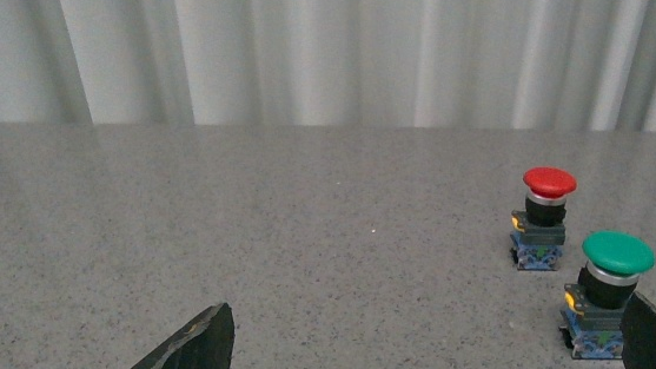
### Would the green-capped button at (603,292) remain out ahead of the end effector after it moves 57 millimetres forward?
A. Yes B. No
A. Yes

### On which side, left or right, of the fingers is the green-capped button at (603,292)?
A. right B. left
A. right

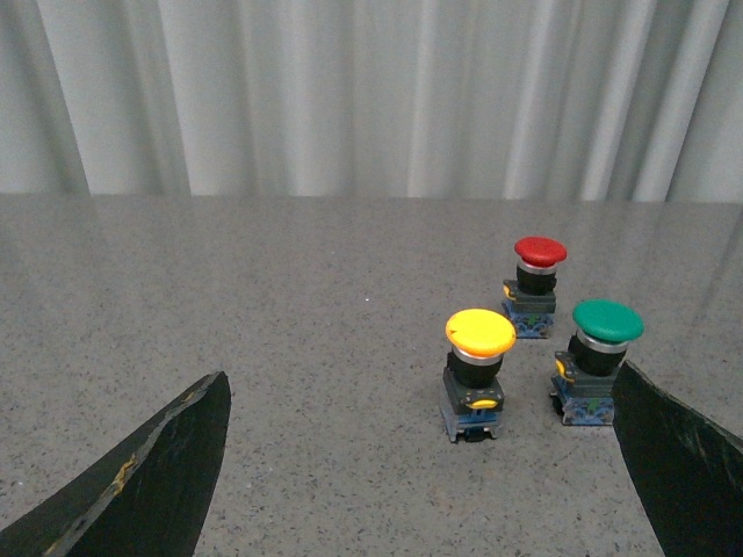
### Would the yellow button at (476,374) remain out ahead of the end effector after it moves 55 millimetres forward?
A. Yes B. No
A. Yes

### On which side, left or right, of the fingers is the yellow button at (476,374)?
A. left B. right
B. right

